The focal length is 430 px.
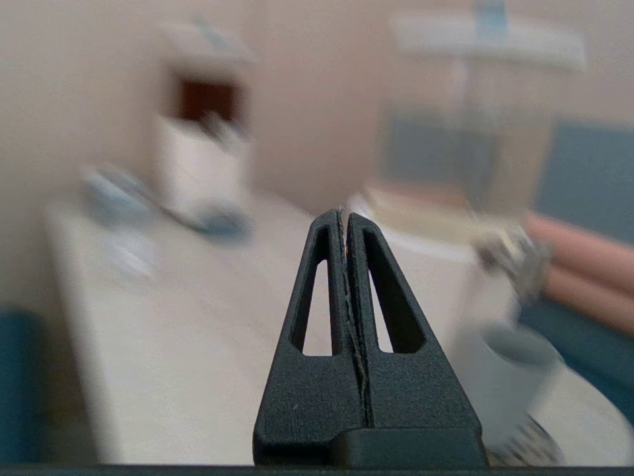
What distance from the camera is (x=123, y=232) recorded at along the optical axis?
1.064 meters

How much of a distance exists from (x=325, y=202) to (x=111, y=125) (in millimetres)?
780

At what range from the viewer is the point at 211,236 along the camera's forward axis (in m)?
1.105

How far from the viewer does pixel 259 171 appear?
56.66 inches

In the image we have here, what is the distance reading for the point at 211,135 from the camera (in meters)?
1.101

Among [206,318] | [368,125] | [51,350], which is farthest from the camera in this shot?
[368,125]

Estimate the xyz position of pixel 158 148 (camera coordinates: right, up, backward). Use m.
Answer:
(-0.459, 0.259, -1.231)

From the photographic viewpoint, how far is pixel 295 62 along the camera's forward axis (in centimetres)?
137.7

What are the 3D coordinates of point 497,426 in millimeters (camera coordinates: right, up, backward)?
(189, -198, -452)

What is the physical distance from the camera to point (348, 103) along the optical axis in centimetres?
153.9

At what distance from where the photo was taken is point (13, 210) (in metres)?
1.086

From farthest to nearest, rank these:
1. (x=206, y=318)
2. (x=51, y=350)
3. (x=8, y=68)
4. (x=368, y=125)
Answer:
(x=368, y=125) > (x=51, y=350) > (x=8, y=68) > (x=206, y=318)

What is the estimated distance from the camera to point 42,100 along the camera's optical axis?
1039mm

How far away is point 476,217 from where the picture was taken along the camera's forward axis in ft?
1.467

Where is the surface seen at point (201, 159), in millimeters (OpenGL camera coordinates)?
(-289, 196, -1071)

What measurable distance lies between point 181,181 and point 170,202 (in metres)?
0.089

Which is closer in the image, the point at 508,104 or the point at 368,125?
the point at 508,104

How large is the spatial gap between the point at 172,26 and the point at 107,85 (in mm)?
236

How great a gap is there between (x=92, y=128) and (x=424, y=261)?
1.021 metres

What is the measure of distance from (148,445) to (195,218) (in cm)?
73.1

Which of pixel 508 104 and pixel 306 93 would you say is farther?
pixel 306 93

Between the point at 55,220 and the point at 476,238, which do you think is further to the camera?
the point at 55,220

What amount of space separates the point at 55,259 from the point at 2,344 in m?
0.255
